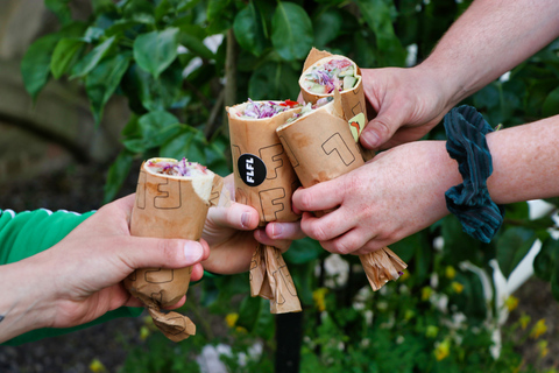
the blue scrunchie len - 123 mm.
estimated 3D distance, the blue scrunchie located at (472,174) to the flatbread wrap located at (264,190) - 198 mm.
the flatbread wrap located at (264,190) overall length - 207 mm.
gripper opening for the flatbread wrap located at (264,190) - 60 mm.
